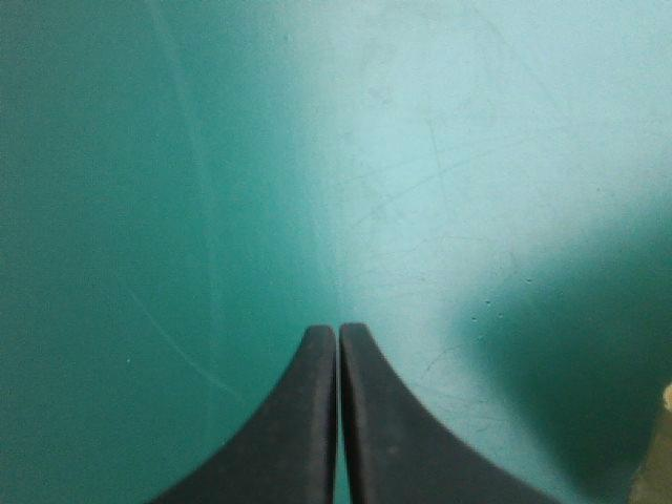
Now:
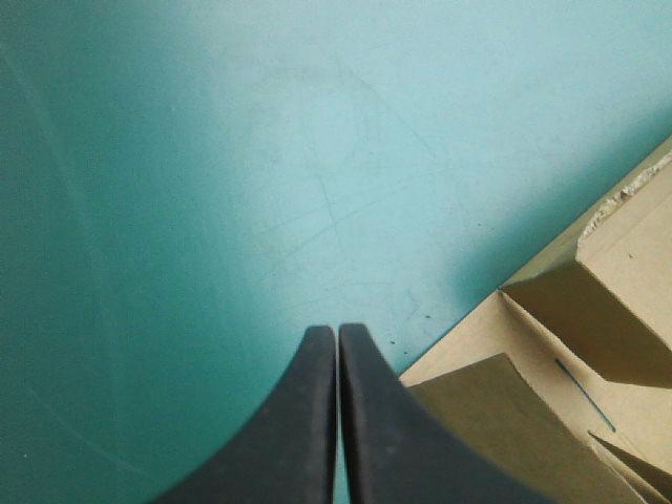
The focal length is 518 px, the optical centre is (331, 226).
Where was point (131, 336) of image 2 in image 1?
[233, 261]
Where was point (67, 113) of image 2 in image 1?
[187, 36]
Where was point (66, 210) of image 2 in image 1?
[181, 133]
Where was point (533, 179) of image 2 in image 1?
[666, 145]
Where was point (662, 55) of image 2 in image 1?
out of view
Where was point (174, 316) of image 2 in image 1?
[274, 247]
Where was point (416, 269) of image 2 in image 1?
[522, 229]
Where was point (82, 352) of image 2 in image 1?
[187, 270]
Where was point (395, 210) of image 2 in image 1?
[506, 165]
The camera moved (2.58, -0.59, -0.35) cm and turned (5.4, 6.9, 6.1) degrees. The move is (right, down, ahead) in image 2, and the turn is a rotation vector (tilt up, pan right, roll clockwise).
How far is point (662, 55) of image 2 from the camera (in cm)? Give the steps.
Match in image 1: out of view, so can't triangulate
Depth by eye ~ 41.0 cm
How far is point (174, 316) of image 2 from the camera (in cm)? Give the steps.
Match in image 1: (274, 247)
Lens distortion: small
Corrected for the turn = (274, 247) rotated by (-5.4, -6.9, -6.1) degrees = (214, 307)
Disparity in x = 214 - 174 = 40 px
Pixels from centre = 214 - 331 = -117 px
Depth = (focal length * move right - pixels from centre * move ahead) / disparity = (518 * 2.58 - (-117) * (-0.35)) / 40 = (1336.44 - 40.95) / 40 = 1295.49 / 40 = 32.4 cm
